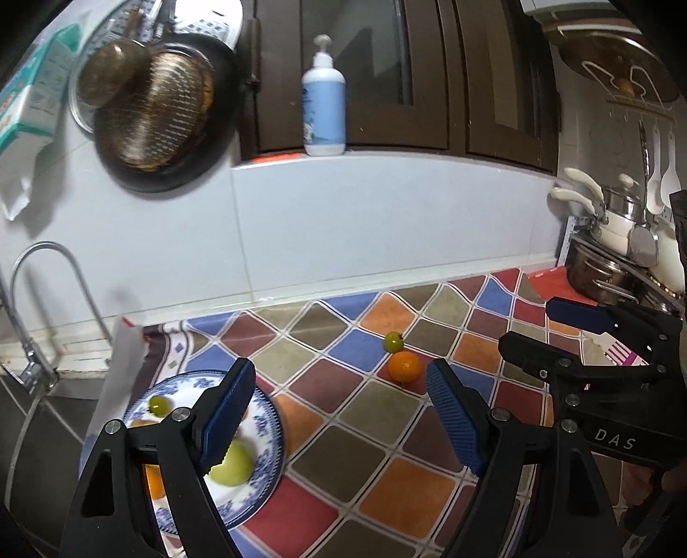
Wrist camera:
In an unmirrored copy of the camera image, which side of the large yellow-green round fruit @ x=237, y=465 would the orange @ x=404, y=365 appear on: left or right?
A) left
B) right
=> B) right
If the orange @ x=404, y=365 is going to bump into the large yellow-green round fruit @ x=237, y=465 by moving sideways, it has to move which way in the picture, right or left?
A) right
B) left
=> B) left
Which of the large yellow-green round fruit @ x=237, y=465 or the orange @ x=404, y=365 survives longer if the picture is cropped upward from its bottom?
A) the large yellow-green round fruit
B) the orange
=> B) the orange
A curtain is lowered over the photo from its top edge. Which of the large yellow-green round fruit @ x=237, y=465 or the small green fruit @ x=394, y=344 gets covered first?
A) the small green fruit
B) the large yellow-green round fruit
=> A) the small green fruit
